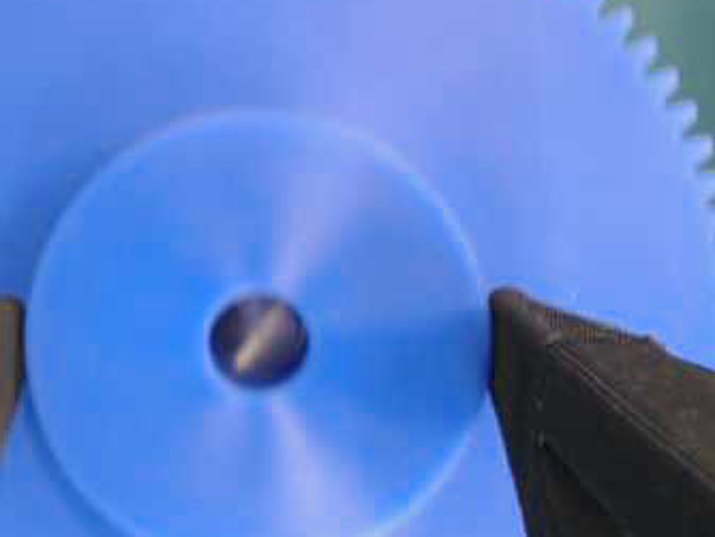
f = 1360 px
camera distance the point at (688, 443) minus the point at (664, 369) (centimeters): -2
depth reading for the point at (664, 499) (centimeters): 10
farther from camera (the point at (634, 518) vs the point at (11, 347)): point at (11, 347)
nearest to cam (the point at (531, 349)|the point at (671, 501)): point at (671, 501)
